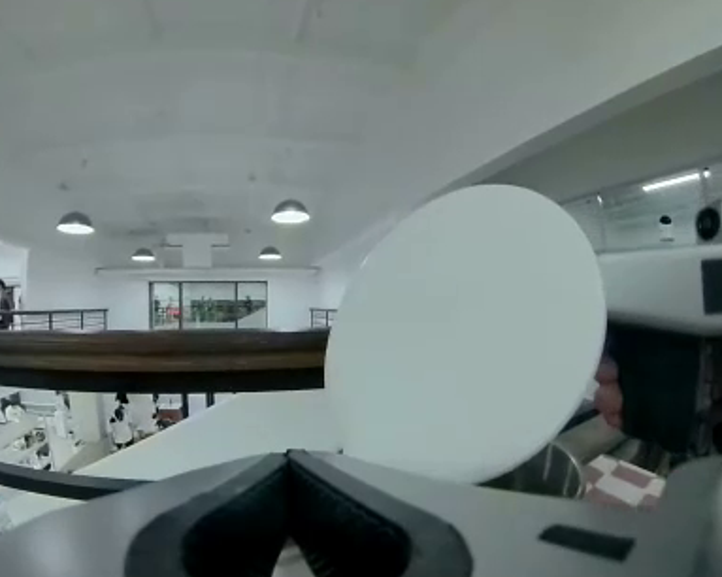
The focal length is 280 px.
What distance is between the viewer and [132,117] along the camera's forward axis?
2452mm

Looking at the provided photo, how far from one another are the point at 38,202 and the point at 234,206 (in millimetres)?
3490

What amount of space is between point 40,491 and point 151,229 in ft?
20.171

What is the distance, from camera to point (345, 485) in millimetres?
76

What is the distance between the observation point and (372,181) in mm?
4053

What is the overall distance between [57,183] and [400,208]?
5.187 metres

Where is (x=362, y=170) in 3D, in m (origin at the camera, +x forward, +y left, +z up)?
(4.248, -0.078, 1.779)

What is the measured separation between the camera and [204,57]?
2158 mm

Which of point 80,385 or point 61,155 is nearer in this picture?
point 80,385

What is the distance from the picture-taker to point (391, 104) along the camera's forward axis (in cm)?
332.1

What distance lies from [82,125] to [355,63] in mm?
3351

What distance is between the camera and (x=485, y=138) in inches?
87.79

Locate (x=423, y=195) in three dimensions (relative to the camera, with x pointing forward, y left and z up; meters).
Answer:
(3.116, -0.691, 1.002)

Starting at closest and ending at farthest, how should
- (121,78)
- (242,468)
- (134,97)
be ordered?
(242,468) < (121,78) < (134,97)

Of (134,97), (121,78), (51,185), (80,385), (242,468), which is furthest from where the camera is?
(51,185)

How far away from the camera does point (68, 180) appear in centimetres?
279.4

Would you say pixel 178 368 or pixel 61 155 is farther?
pixel 61 155

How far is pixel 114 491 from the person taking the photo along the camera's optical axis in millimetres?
234

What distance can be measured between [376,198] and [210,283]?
3970 mm

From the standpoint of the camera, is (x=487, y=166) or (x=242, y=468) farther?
(x=487, y=166)

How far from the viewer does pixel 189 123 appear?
9.405 ft

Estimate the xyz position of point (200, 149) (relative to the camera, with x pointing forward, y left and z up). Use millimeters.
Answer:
(3337, 2112, 2006)

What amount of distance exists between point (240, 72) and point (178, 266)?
14.744 ft
